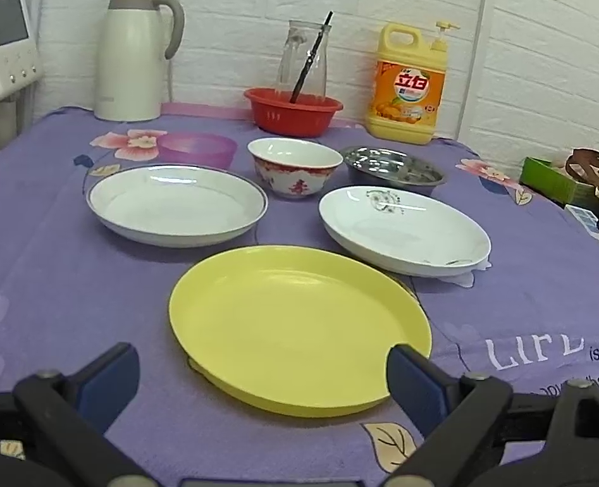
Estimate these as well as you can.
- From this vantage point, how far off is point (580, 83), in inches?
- ~41.8in
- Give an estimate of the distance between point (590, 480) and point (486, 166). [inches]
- ~34.8in
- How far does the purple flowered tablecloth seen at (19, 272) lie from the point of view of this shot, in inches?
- ~13.2in
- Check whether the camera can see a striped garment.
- No
